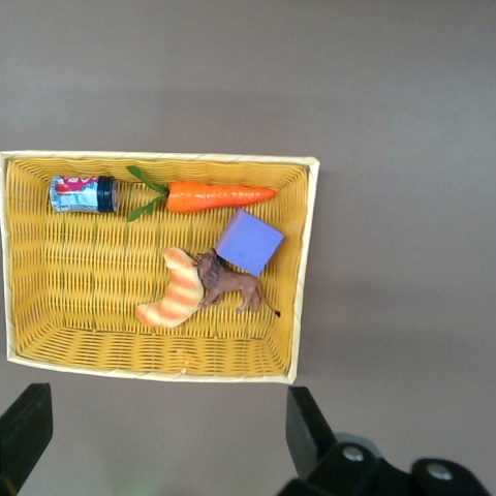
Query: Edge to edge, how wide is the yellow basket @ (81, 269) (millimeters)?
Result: Approx. 378 mm
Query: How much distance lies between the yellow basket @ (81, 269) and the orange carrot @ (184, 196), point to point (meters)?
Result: Approx. 0.184 m
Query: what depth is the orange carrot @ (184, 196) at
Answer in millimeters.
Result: Approx. 509 mm
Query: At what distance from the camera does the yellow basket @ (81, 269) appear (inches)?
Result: Approx. 22.2 in
